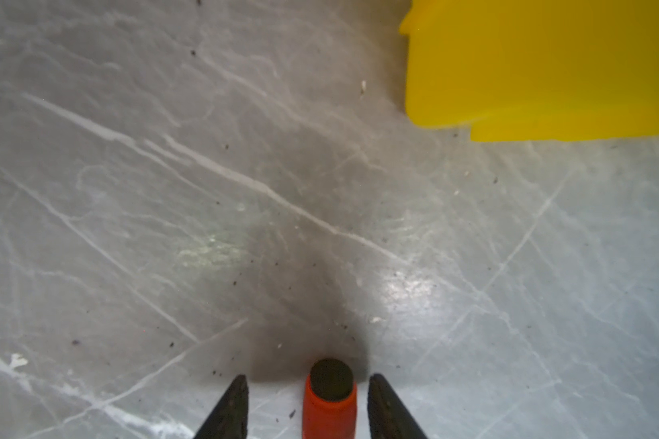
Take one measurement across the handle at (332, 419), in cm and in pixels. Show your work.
True size ≈ 1.9 cm
Opposite edges: (302, 419), (356, 420)
Size in pixels = √((356 − 302)² + (420 − 419)²) = 54 px
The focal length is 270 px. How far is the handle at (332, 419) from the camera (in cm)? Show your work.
Distance = focal length × true size / size in pixels = 270 × 1.9 / 54 = 9.5 cm
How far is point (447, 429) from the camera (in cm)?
11.2
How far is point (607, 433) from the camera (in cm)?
11.1
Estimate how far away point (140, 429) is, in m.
0.113
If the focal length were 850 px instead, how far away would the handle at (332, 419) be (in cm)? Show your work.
Distance = focal length × true size / size in pixels = 850 × 1.9 / 54 = 29.9 cm
